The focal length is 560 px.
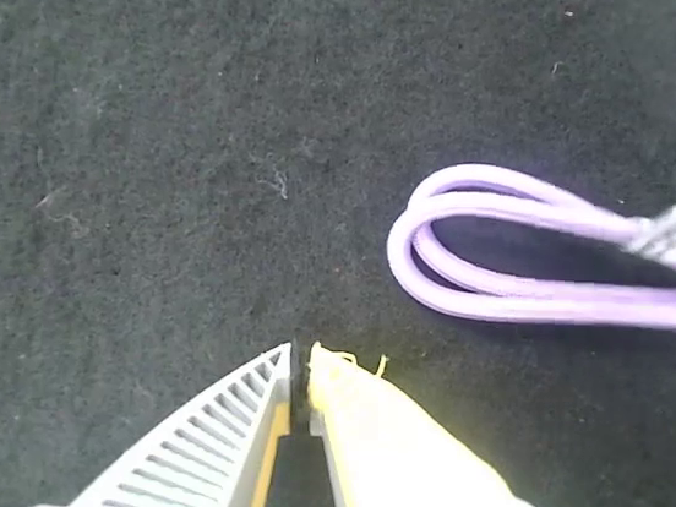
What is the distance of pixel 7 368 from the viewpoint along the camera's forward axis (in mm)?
132

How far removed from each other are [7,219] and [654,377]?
0.17 meters

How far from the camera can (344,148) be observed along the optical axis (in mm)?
138

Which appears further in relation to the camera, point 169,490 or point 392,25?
point 392,25

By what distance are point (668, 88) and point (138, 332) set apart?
15.2 cm

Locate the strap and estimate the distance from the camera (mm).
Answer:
[535, 309], 131 mm

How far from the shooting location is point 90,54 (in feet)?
0.48

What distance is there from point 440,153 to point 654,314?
2.58 inches

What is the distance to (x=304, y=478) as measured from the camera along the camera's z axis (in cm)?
12.7

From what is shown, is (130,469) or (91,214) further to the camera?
(91,214)

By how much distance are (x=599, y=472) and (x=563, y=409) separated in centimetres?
1.8

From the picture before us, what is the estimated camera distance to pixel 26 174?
5.36 inches

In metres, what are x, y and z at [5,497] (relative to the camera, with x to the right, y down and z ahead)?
(-0.078, 0.057, 0.130)

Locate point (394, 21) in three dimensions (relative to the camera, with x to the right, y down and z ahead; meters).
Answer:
(0.015, -0.059, 0.142)

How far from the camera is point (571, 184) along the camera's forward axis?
0.14 m

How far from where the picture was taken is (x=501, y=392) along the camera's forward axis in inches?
5.03

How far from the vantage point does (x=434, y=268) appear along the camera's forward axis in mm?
131
